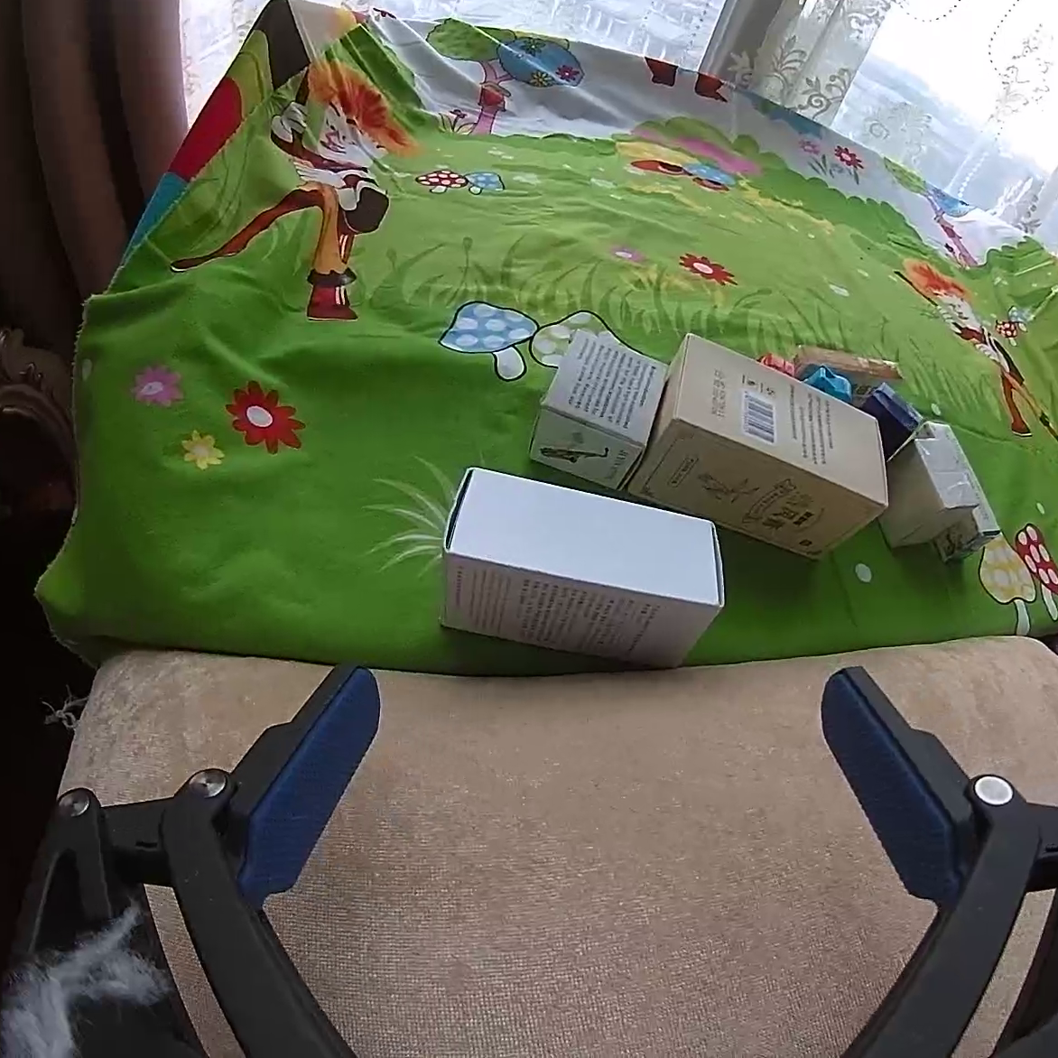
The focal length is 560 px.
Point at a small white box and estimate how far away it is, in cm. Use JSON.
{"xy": [598, 412], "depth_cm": 19.8}
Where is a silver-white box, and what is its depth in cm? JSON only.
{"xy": [942, 489], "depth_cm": 22.8}
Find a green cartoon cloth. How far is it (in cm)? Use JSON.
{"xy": [292, 462], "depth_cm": 19.8}
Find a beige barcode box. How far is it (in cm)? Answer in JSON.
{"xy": [761, 454], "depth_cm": 19.4}
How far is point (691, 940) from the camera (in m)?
0.090
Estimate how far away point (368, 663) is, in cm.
17.0
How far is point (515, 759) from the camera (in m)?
0.128
